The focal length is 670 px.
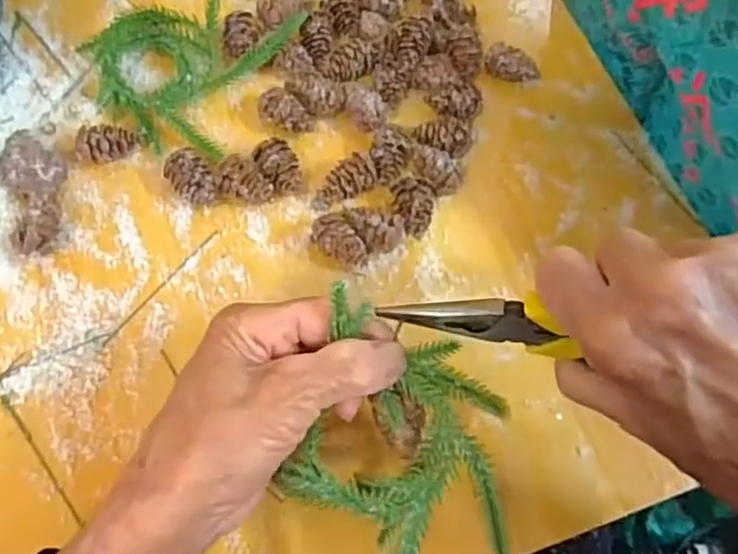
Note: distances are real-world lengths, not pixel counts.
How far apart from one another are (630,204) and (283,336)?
24.9 centimetres

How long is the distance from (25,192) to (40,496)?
0.154 m

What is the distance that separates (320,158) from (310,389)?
17.6 centimetres

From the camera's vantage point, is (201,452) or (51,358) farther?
(51,358)

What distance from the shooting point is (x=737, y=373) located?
21.6cm

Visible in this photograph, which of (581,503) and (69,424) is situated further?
(581,503)

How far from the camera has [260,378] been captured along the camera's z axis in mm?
257

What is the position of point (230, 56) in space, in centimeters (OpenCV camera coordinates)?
(-8.7, -13.8, 39.7)

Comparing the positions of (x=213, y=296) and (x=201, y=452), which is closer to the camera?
(x=201, y=452)

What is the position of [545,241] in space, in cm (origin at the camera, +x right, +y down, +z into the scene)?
(10.2, -2.3, 39.9)

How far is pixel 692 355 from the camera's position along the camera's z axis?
0.220 metres

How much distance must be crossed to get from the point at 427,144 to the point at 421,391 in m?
0.166

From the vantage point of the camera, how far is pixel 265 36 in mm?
398

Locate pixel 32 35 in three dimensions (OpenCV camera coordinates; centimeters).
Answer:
(-21.4, -15.3, 39.1)

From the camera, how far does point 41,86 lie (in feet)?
1.237

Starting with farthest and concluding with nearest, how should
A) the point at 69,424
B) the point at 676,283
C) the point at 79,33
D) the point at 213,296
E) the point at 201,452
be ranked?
the point at 79,33
the point at 213,296
the point at 69,424
the point at 201,452
the point at 676,283

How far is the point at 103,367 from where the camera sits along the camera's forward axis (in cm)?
33.1

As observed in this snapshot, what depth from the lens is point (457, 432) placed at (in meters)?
0.284

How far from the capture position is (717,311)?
0.218 metres

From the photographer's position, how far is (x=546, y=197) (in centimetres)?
40.8

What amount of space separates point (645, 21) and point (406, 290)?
18.6 centimetres

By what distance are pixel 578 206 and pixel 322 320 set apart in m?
0.200

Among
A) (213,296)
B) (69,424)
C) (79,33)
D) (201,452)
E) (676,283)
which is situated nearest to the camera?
(676,283)
